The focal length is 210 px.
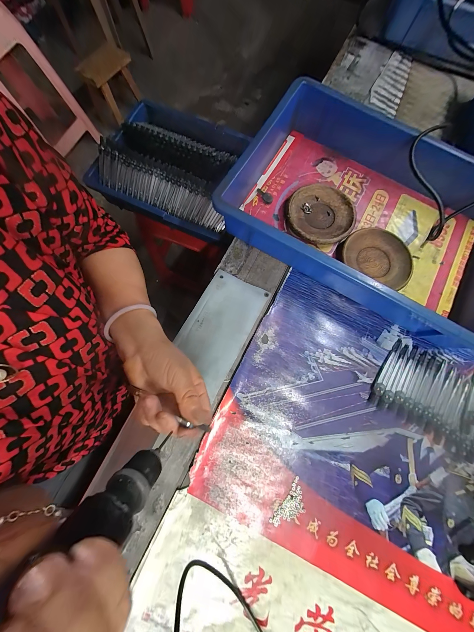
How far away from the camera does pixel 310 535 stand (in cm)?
27.6

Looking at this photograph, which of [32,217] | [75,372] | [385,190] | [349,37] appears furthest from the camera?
[349,37]

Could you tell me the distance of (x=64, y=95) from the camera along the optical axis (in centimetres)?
92.9

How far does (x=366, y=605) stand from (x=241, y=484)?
0.658 ft

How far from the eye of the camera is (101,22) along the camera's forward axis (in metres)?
1.002

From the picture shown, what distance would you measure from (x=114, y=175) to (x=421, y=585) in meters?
0.876

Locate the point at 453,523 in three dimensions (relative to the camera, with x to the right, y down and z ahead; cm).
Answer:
(28.9, 27.7, 28.2)

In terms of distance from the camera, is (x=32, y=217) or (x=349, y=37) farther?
(x=349, y=37)

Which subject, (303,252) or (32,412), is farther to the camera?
(303,252)

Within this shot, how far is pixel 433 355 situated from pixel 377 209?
26.5cm

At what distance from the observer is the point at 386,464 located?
0.298 m

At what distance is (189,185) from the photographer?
1.530 feet

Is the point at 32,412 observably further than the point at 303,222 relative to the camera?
No

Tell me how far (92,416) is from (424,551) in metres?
0.458

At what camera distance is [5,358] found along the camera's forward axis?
0.171 m

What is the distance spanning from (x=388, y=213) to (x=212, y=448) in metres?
0.487

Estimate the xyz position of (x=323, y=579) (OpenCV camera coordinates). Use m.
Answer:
(0.109, 0.331, 0.266)

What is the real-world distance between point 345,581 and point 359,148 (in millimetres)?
654

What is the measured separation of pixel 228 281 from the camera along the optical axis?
13.39 inches

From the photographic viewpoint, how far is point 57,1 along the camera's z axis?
3.297 ft

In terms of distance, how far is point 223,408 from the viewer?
0.990 ft

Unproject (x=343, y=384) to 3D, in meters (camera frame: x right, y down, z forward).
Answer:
(0.161, 0.104, 0.321)

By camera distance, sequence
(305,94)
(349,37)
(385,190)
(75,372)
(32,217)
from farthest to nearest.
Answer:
(349,37) > (385,190) > (305,94) > (75,372) > (32,217)
